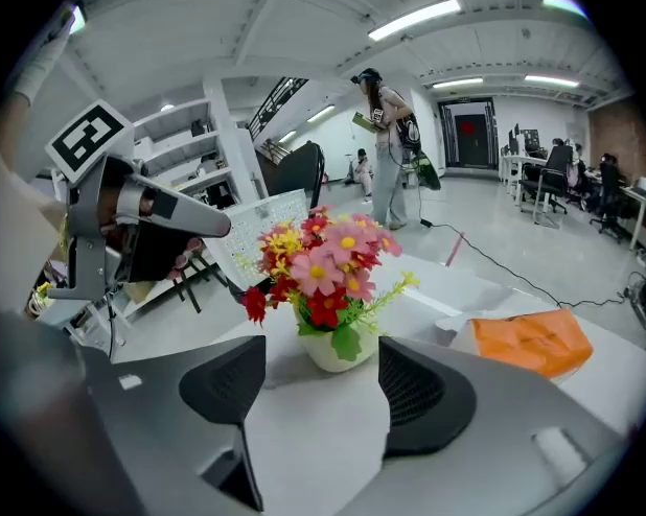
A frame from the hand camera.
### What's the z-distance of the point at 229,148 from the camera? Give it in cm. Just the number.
159.5

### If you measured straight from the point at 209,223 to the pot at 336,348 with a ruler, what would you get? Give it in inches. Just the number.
7.0

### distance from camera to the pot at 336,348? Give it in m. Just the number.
0.148

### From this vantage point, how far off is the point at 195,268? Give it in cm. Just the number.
138.9

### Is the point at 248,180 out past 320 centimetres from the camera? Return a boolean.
False

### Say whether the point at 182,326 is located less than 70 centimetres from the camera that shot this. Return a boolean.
False

